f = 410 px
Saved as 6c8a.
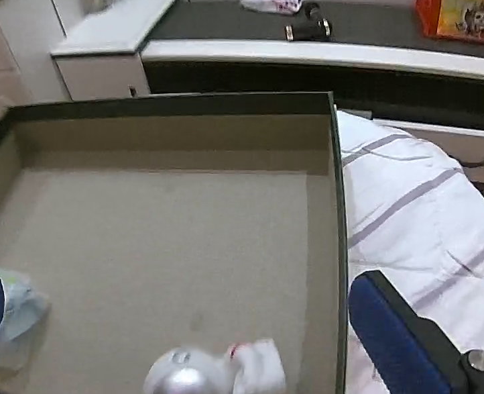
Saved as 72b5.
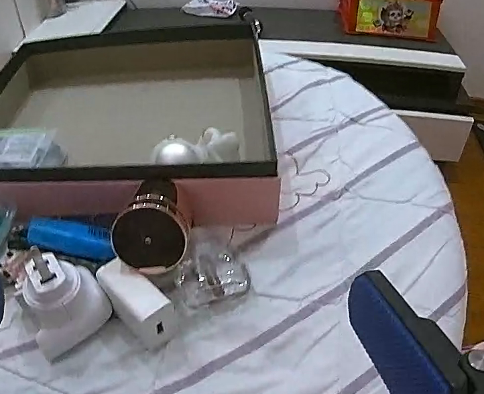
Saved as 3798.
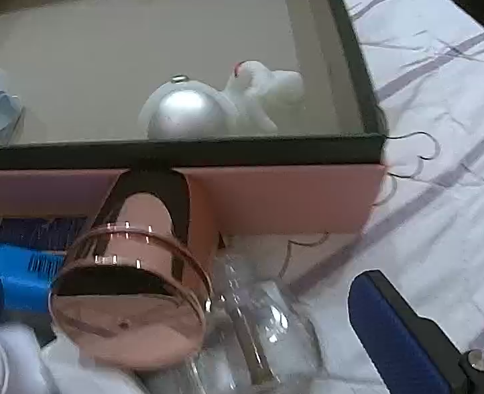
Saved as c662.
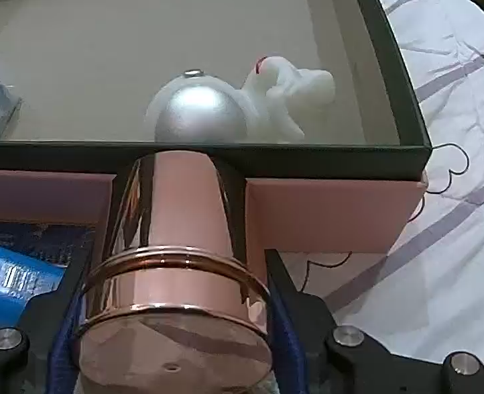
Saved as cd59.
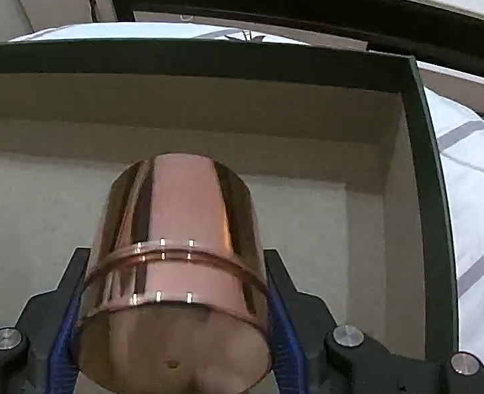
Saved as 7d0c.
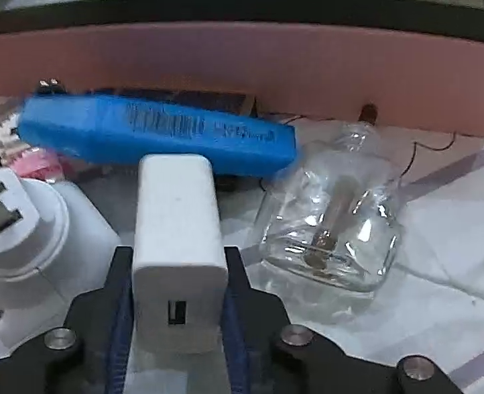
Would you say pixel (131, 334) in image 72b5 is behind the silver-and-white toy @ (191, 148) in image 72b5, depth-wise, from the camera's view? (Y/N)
N
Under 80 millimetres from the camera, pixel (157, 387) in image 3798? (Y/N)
N
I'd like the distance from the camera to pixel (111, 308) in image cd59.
Roughly 77 millimetres from the viewpoint.
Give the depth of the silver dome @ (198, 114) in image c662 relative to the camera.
The camera is 136 millimetres from the silver dome @ (198, 114) in image c662.
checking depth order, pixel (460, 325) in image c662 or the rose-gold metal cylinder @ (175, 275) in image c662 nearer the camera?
Pretty sure it's the rose-gold metal cylinder @ (175, 275) in image c662.
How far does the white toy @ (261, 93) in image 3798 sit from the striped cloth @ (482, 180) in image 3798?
Looks like 123 millimetres.
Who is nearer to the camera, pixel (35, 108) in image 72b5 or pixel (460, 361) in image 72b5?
Pixel (460, 361) in image 72b5 is nearer.
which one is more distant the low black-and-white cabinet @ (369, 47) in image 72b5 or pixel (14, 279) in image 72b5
Farther: the low black-and-white cabinet @ (369, 47) in image 72b5
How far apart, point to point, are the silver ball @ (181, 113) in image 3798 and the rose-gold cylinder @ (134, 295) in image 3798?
Roughly 81 millimetres in a straight line.
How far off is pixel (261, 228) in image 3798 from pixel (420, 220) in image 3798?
It's about 73 millimetres.
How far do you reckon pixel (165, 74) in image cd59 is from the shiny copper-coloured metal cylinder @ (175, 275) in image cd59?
It's about 107 millimetres.
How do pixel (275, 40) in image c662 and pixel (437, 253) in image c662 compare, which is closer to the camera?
That's pixel (437, 253) in image c662.
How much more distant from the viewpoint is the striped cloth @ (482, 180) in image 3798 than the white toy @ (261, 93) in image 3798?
33 millimetres more distance.
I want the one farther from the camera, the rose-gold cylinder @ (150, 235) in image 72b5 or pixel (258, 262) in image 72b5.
Pixel (258, 262) in image 72b5 is farther.
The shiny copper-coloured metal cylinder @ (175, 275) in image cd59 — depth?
Maybe 82 millimetres.
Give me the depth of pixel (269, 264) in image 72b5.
The camera is 284 millimetres from pixel (269, 264) in image 72b5.
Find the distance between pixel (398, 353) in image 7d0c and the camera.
116 millimetres or so.
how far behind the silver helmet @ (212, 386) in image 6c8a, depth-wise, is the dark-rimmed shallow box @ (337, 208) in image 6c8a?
The dark-rimmed shallow box @ (337, 208) in image 6c8a is farther by 52 millimetres.
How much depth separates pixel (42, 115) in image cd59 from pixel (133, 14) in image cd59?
Roughly 756 millimetres farther from the camera.
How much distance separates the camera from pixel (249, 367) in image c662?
About 91 millimetres from the camera.
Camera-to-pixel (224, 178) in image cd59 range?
111 millimetres or so.
